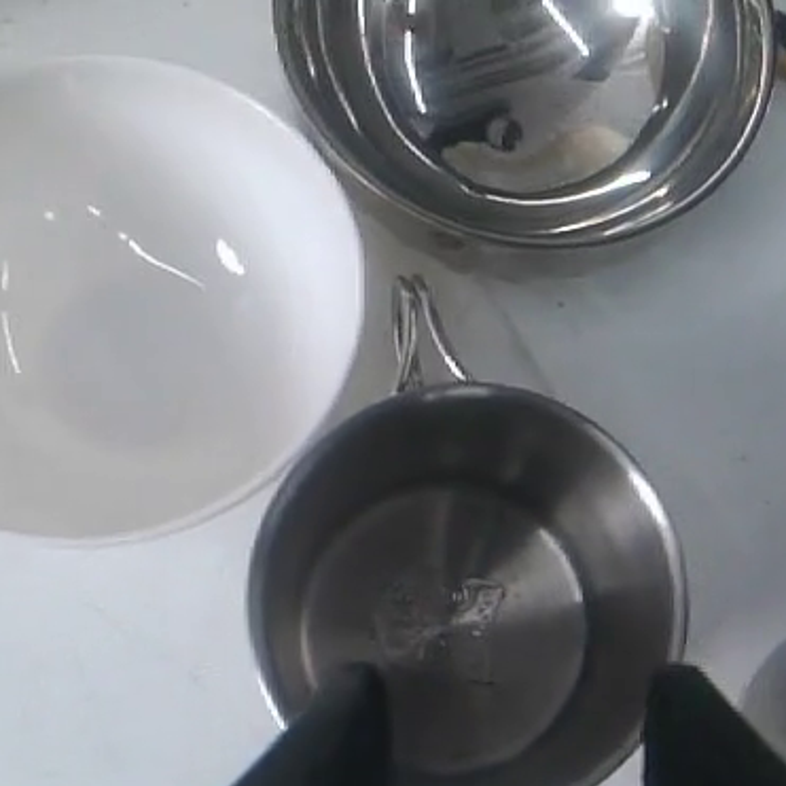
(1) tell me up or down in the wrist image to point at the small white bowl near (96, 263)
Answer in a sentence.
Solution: Nudge it up.
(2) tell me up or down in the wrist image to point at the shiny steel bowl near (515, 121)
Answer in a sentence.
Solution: Nudge it up.
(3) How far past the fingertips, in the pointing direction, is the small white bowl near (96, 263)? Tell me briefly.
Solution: 17.6 centimetres.
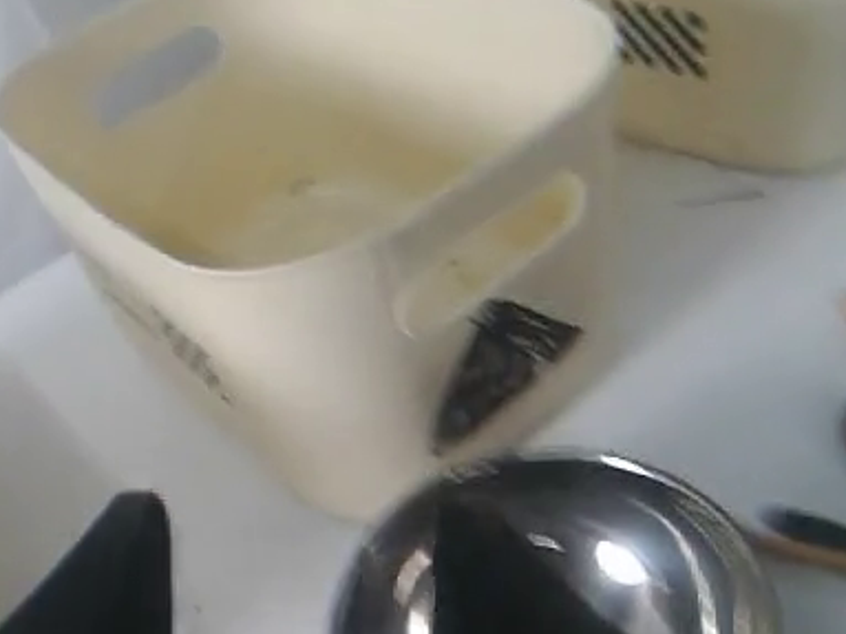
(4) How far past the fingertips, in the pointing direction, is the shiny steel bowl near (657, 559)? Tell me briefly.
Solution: 16.0 centimetres.
